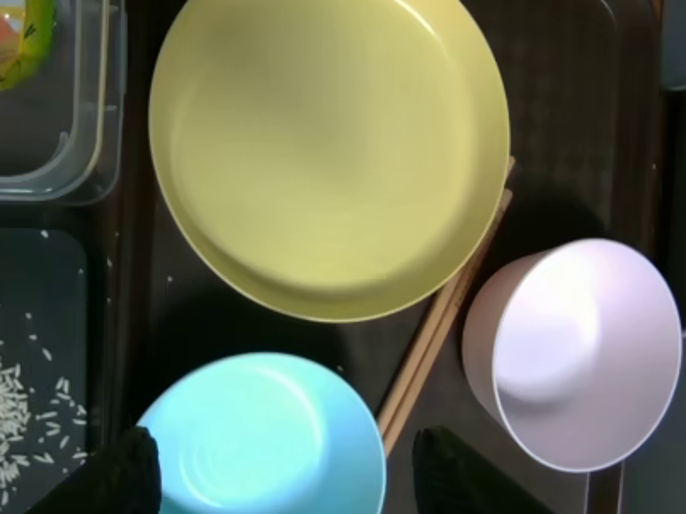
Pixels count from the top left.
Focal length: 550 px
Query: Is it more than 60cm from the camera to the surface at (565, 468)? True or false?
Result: false
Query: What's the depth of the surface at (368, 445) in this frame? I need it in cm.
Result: 25.9cm
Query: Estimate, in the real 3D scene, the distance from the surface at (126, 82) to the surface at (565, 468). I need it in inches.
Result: 11.2in
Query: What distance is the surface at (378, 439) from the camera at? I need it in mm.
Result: 253mm
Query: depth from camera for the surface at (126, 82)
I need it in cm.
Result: 24.5cm
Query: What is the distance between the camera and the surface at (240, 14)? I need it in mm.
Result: 259mm
